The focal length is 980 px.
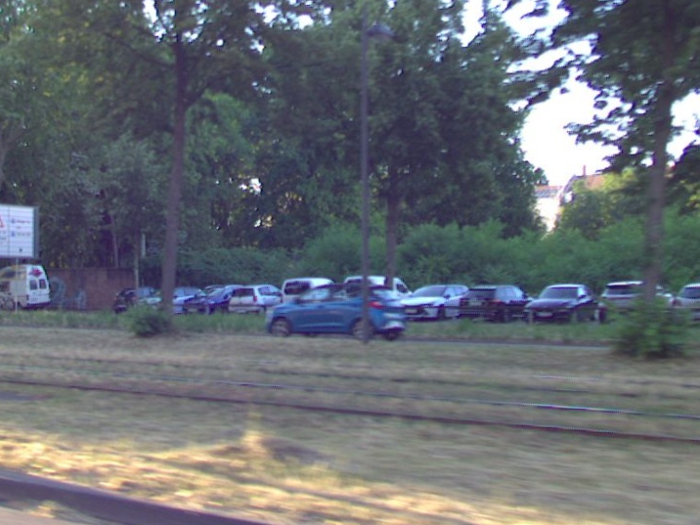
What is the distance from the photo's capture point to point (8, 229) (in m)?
37.2

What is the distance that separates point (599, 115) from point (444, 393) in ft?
58.5

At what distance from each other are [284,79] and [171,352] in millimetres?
7976

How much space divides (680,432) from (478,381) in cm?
417

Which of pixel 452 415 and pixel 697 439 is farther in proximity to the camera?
pixel 452 415

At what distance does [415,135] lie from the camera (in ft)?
96.2

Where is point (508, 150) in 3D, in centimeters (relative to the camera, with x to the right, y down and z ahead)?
(466, -329, 3075)

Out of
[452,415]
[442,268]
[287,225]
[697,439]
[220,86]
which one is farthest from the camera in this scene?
[287,225]

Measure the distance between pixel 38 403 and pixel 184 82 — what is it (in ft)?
51.7

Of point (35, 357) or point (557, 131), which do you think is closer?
point (35, 357)

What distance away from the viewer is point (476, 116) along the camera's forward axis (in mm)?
27700

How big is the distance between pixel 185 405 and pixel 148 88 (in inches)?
501

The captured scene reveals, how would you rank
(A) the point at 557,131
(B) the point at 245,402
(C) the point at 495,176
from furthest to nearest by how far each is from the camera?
(C) the point at 495,176 → (A) the point at 557,131 → (B) the point at 245,402

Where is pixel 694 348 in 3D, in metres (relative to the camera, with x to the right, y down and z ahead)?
(5.08, 1.27, 15.89)

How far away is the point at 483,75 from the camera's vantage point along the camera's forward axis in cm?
2830

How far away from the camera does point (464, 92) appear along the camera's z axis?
2851 centimetres

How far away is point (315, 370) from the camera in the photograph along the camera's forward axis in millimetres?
14902

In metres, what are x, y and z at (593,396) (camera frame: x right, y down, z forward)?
(2.69, 1.47, 11.73)

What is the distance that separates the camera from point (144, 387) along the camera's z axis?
40.0 ft

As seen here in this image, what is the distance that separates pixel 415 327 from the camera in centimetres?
2396

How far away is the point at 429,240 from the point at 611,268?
8.50 m

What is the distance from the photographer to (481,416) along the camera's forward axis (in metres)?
9.78
